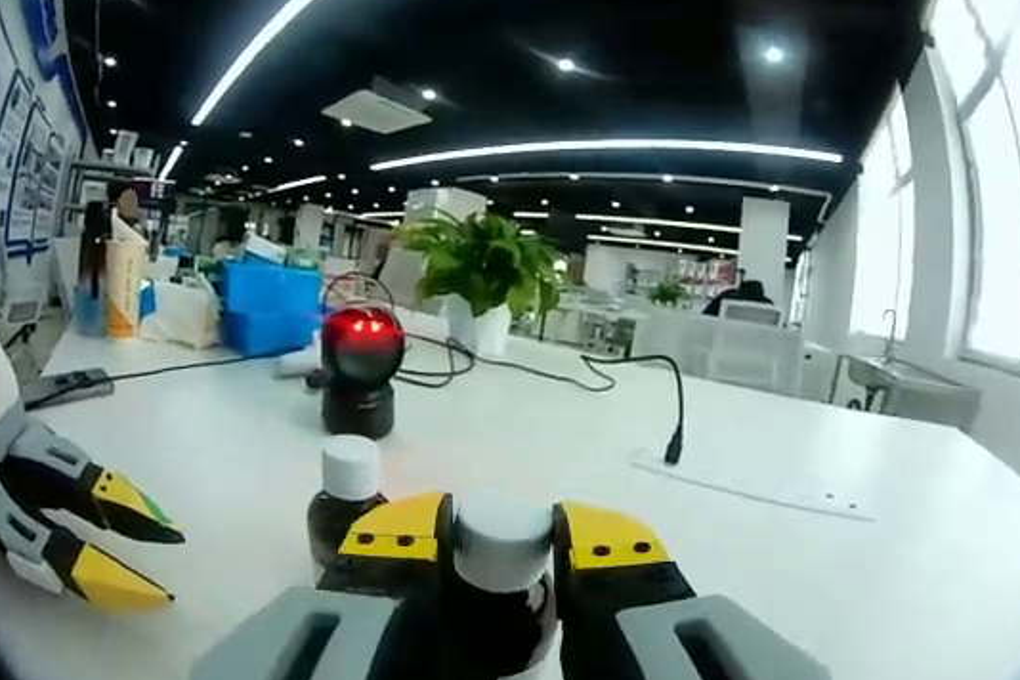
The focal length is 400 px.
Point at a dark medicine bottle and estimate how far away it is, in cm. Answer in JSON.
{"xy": [501, 619], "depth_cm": 9.3}
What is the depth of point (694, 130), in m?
3.48
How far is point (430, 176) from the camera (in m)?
5.46
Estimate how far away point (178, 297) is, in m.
0.51
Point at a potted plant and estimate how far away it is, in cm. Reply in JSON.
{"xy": [491, 274], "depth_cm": 81.4}
